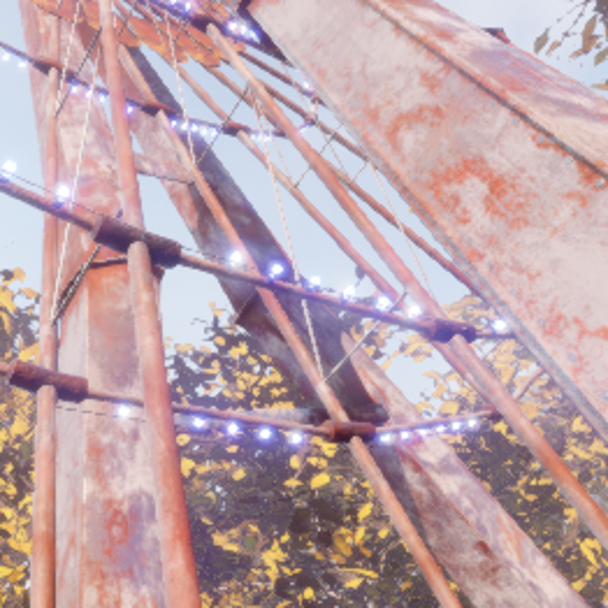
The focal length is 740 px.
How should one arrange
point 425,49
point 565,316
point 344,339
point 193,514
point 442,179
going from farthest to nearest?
point 193,514, point 344,339, point 425,49, point 442,179, point 565,316

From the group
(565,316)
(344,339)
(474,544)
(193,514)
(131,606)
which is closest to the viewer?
(565,316)

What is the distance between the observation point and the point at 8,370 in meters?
7.24

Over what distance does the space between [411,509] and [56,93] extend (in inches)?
390

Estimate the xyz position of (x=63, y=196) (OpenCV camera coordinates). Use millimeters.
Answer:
(-2083, -940, 6094)

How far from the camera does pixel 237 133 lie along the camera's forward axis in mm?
16143

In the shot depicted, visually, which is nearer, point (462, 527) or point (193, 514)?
point (462, 527)

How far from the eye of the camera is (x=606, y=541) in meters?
7.91

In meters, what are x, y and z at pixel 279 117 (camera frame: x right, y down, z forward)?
(-0.44, -3.04, 11.78)

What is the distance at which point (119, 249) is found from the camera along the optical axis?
6489 mm

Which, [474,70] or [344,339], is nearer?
[474,70]

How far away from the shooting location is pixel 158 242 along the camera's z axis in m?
6.64

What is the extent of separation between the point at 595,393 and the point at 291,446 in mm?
35362

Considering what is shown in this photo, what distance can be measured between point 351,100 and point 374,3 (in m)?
1.03

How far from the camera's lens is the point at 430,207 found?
557 centimetres

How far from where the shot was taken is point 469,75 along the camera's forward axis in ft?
18.5

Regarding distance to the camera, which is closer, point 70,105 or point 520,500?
point 70,105

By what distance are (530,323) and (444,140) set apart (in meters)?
1.72

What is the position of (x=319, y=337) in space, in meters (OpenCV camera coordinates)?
(0.19, 0.59, 14.90)

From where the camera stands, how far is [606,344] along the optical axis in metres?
4.19

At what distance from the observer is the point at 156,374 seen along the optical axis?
5361 millimetres

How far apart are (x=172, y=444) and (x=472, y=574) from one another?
35.3 ft

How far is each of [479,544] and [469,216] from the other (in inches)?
404
